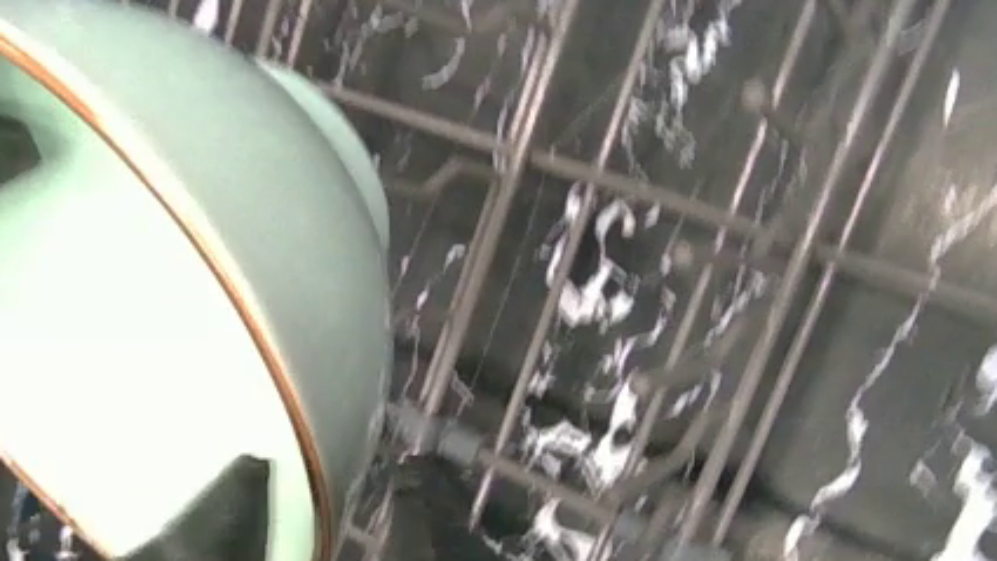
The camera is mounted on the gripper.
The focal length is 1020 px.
The distance separating the glossy mint bowl @ (144, 301) from the fingertips is 8 cm.
